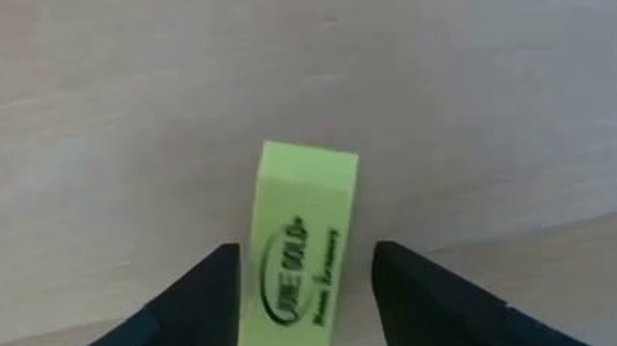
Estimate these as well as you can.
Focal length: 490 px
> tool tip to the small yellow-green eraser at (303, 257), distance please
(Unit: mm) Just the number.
8
